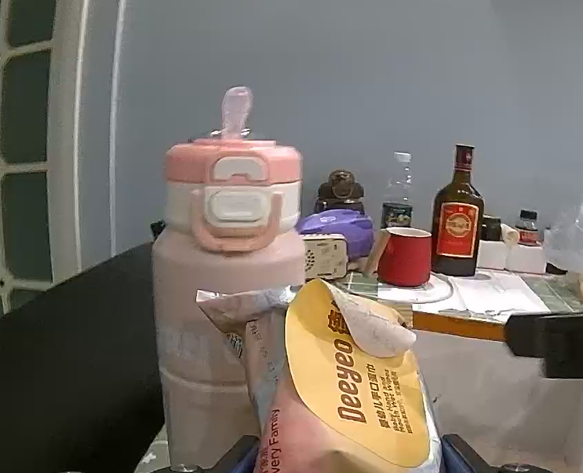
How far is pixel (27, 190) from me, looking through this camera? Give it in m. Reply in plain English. Estimated at 1.367 m.
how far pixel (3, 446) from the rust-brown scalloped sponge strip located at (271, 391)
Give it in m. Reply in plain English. I can't find the rust-brown scalloped sponge strip in this picture.
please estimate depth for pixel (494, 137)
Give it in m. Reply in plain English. Pixel (494, 137) sits about 1.052 m away.
